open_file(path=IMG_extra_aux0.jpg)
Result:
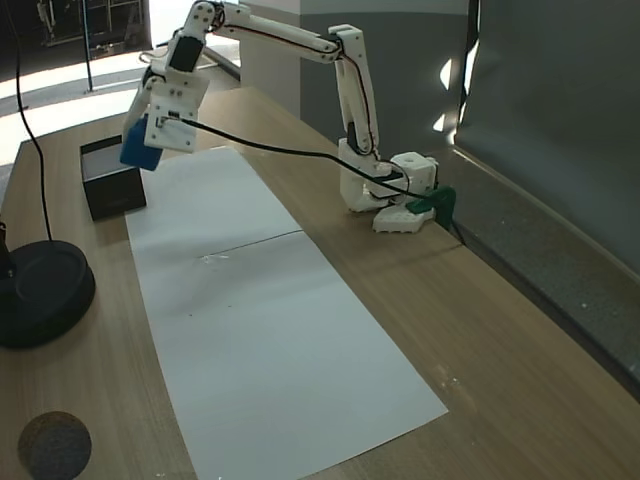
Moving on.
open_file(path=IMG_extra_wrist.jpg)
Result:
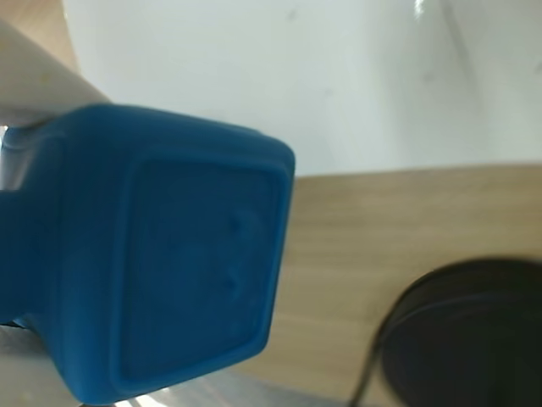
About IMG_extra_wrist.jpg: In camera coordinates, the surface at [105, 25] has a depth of 24 cm.
